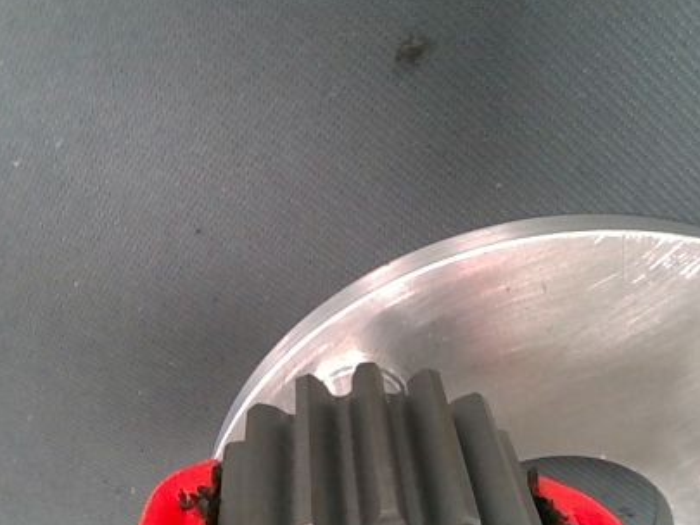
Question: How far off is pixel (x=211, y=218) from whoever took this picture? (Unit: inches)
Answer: 4.5 in

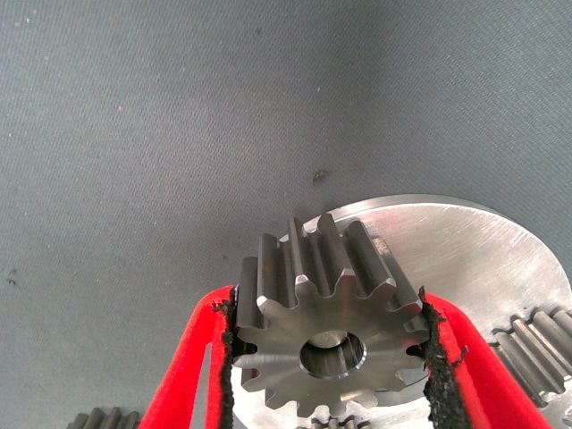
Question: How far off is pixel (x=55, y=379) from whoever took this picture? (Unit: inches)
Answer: 5.8 in

